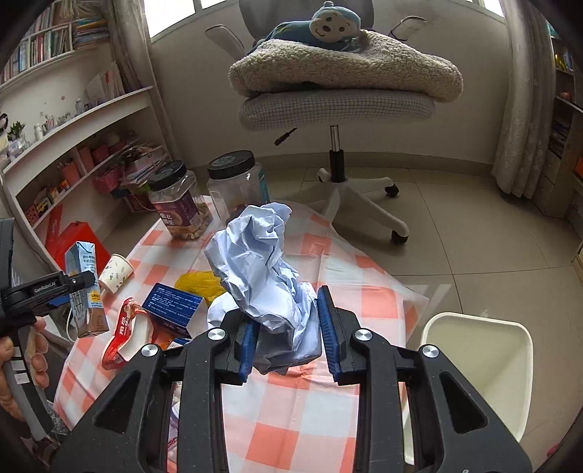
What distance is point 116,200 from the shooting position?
4.094ft

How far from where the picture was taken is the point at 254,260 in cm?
9.4

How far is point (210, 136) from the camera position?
49.43 inches

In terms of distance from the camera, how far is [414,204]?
2.955 feet

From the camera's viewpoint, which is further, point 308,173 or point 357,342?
point 308,173

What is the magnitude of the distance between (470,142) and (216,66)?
1.53m

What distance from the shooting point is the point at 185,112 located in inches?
45.00

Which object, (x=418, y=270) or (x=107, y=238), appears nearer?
(x=418, y=270)

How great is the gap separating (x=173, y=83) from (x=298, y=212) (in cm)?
126.1

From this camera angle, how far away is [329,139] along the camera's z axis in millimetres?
1187

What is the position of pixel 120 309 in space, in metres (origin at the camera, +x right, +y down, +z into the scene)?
(-0.317, 0.134, 0.312)

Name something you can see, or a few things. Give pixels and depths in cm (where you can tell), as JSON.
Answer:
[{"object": "office chair", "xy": [335, 106], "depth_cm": 38.1}, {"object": "red wrapper", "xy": [125, 327], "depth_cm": 28.8}, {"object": "yellow wrapper", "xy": [199, 283], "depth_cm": 36.6}, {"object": "blue box", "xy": [171, 305], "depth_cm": 31.4}, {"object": "white bin", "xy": [473, 368]}]

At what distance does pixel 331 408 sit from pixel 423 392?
228 millimetres

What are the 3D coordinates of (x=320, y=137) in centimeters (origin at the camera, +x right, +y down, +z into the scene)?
(16.7, -57.5, 118.8)

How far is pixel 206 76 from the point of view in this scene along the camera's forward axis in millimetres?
980

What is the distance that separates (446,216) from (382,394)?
1.01 metres

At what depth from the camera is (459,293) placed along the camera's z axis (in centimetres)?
55.0

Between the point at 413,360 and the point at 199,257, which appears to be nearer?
the point at 413,360
